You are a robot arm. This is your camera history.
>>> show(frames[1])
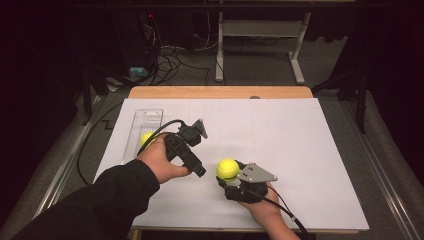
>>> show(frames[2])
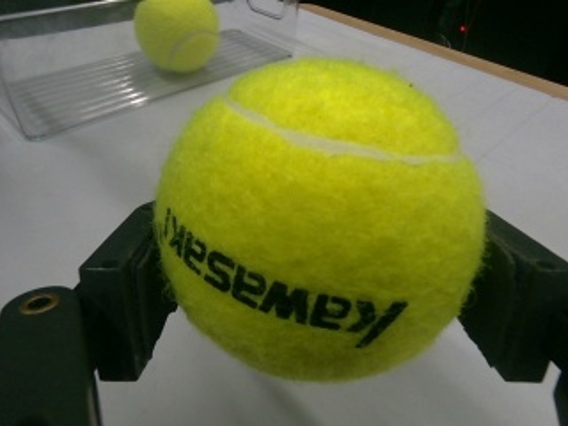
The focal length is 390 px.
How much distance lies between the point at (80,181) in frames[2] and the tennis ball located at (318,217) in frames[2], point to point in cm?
Between the point at (80,181) in frames[2] and the tennis ball located at (318,217) in frames[2], the distance is 20.4 centimetres.
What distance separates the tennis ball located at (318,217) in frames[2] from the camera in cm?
The depth of the tennis ball located at (318,217) in frames[2] is 4.6 centimetres.
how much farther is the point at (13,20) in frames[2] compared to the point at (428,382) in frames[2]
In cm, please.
Along the optical axis, the point at (13,20) in frames[2] lies beyond the point at (428,382) in frames[2] by 5.5 centimetres.
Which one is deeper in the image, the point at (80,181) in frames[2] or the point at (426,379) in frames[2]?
Comparing the point at (426,379) in frames[2] with the point at (80,181) in frames[2], the object at greater depth is the point at (80,181) in frames[2].
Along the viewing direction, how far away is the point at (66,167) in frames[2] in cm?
The estimated depth of the point at (66,167) in frames[2] from the camera is 22.0 centimetres.
